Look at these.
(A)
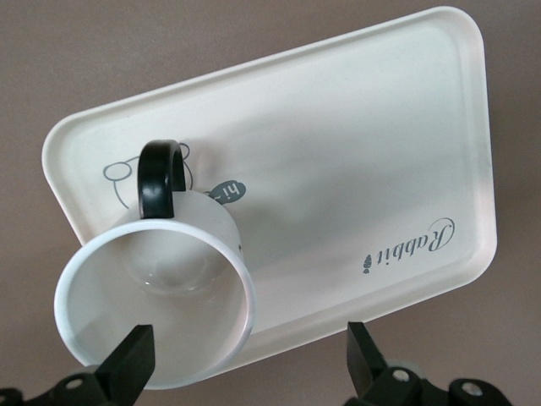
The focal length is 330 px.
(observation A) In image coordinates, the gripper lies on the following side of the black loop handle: right.
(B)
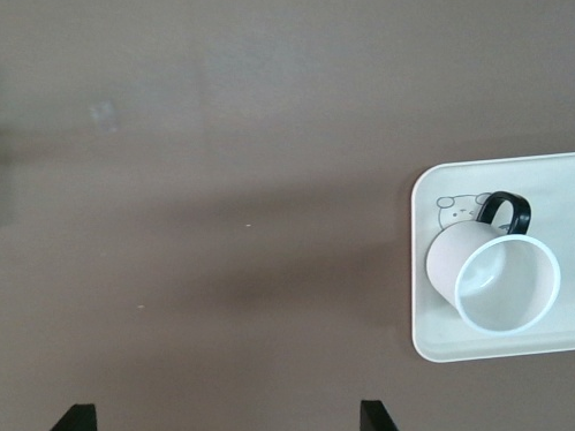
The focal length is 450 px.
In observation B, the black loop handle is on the right.
